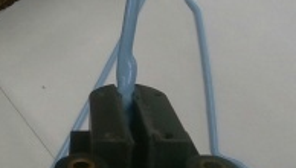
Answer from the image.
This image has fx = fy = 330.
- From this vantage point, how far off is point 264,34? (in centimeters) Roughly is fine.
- Point 264,34 sits about 29 cm away.
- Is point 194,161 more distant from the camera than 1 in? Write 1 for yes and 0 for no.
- 1
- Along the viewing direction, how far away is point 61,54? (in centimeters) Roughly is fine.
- Roughly 26 cm.
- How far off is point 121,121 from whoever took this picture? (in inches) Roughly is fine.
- Close to 3 in.
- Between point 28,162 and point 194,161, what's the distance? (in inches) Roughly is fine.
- About 7 in.
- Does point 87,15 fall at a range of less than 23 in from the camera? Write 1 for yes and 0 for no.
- 1
